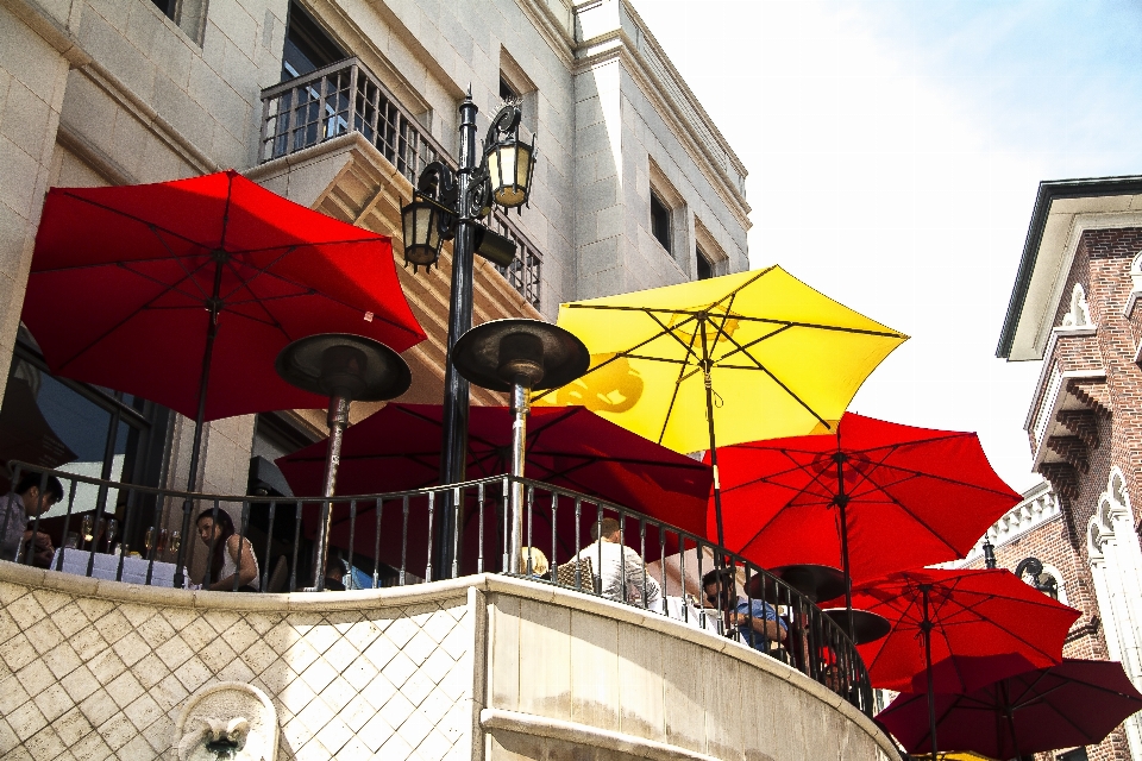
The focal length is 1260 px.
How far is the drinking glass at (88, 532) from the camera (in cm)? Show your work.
Edges: (88, 513), (86, 550)
Physical size ≈ 27.4 cm
Size in the image = sqrt((88 - 86)^2 + (550 - 513)^2) = 37 px
Distance = focal length * physical size / size in the image = 1260 * 27.4 / 37 = 933.1 cm
